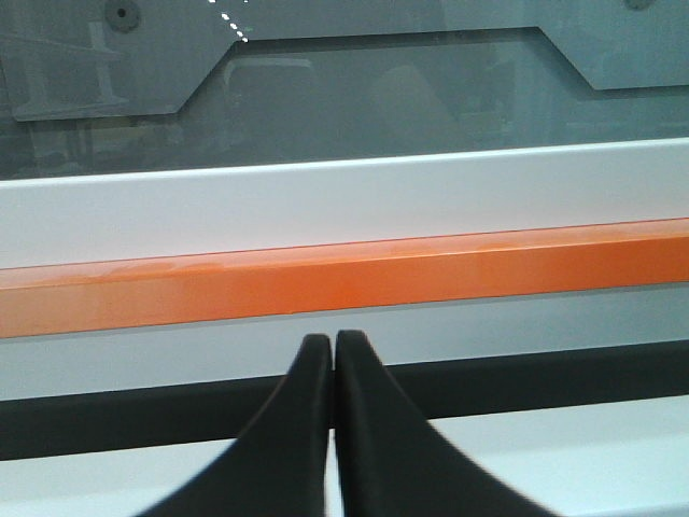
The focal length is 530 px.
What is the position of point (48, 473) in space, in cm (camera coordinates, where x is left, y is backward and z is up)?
(13.0, -24.4, -10.9)

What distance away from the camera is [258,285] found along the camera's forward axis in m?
0.221

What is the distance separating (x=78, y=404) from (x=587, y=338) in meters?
0.250

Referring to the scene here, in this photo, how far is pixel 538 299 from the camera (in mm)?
250

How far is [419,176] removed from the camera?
0.236 m

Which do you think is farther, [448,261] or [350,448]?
[448,261]

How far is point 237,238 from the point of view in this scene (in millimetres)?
237

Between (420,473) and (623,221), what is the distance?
0.225 metres

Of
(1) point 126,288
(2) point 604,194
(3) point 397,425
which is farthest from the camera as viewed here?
(2) point 604,194

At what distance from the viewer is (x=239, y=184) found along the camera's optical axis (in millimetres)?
230

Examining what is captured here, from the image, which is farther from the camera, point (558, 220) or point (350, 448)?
point (558, 220)

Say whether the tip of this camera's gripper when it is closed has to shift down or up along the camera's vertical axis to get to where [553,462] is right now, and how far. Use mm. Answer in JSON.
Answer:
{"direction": "down", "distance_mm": 73}

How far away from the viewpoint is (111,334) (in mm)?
240

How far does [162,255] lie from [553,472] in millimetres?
198

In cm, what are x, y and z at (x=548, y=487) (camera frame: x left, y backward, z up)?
(-9.2, -22.9, -10.8)

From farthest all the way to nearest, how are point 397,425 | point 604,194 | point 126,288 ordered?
point 604,194 > point 126,288 > point 397,425

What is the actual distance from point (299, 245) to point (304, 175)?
0.032 meters

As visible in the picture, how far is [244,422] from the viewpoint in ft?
0.904

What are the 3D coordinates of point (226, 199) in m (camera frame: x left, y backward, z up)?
(0.047, -0.231, 0.015)

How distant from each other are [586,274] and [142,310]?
0.189m

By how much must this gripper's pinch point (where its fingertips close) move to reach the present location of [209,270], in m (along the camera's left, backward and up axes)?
(0.052, -0.098, 0.015)

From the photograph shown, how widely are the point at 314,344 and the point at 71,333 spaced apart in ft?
0.565

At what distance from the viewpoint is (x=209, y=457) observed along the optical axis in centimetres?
25.0

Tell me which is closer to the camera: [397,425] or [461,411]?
[397,425]

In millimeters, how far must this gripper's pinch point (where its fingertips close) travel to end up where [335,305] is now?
106

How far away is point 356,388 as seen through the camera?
9.0 centimetres

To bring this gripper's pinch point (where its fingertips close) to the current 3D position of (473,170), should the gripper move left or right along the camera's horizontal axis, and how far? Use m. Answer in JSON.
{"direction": "right", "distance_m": 0.062}
